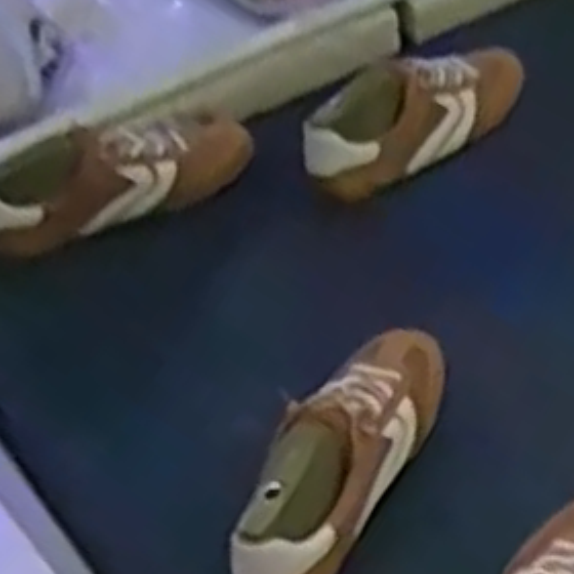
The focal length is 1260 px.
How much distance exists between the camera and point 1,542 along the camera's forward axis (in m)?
1.14

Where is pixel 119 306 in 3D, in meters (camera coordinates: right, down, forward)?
(-0.161, 0.020, 1.245)

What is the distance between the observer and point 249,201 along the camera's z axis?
3.951 ft

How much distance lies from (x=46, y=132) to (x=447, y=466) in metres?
0.52

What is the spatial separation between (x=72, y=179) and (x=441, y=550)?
0.54 meters

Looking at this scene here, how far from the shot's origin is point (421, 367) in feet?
3.04

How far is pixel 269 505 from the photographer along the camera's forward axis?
79.1 centimetres

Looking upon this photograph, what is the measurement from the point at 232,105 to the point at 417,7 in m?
0.24

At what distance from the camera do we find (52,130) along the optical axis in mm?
1215

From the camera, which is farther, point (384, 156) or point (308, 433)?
point (384, 156)

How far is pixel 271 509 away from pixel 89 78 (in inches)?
27.09

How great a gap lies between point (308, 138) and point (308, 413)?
15.26 inches

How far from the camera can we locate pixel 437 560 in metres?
0.84

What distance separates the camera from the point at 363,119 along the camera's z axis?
45.53 inches

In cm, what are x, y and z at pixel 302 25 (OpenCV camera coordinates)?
(1.7, -26.1, 129.6)

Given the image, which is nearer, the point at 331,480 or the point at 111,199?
the point at 331,480

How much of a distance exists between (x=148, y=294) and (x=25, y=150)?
0.17 m

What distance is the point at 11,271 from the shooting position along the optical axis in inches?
48.53

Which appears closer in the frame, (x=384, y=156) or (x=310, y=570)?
(x=310, y=570)

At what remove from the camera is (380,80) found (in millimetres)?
1152

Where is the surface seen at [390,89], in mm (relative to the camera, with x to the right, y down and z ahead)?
(95, -179, 1157)
